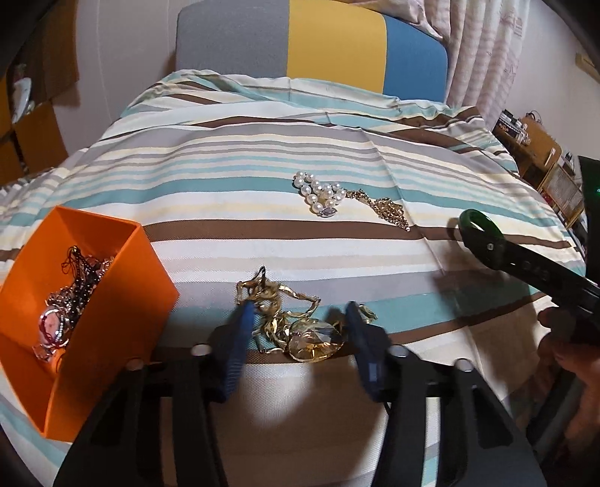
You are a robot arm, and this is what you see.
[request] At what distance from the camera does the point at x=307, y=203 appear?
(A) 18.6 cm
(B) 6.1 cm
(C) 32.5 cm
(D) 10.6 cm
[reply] A
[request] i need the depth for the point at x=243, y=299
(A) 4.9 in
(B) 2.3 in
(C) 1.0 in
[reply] A
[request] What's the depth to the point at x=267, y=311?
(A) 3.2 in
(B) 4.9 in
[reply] B
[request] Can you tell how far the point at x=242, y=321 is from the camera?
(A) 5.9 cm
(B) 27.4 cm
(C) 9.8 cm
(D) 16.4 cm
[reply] C
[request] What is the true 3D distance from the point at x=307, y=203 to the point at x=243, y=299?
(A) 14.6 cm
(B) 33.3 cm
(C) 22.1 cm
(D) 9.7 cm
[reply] D
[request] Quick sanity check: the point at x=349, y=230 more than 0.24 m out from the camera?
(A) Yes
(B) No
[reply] B
